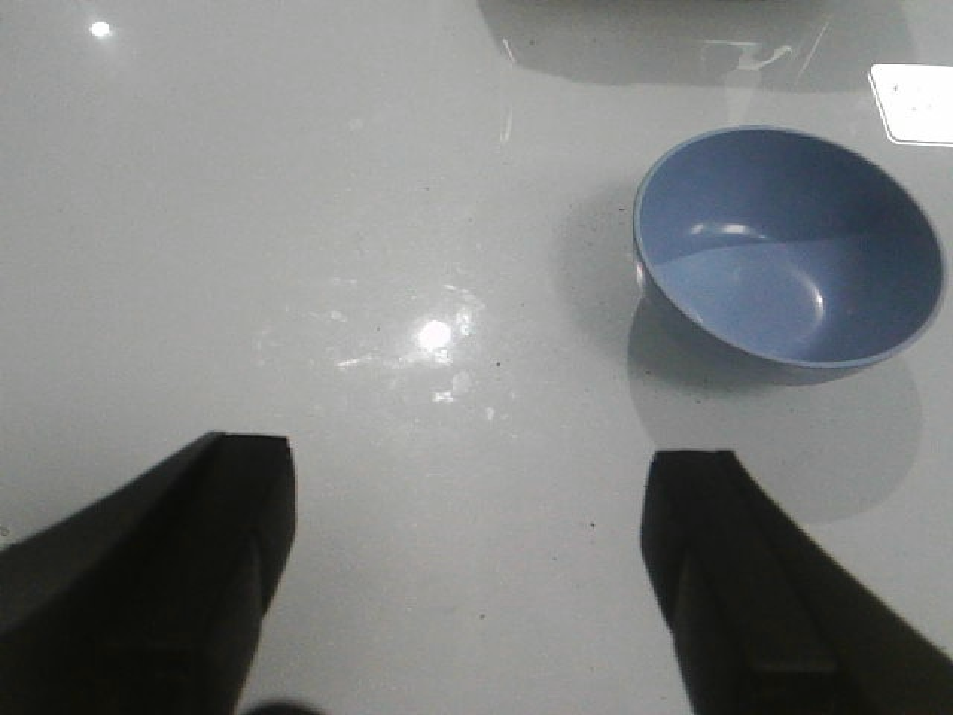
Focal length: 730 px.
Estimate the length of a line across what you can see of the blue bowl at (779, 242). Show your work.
Actual size ≈ 13.5 cm
Opposite edges: (650, 172), (924, 329)
Apparent size = √((924 - 650)² + (329 - 172)²) = 316 px
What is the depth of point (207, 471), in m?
0.10
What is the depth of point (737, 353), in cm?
30.2
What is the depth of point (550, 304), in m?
0.38
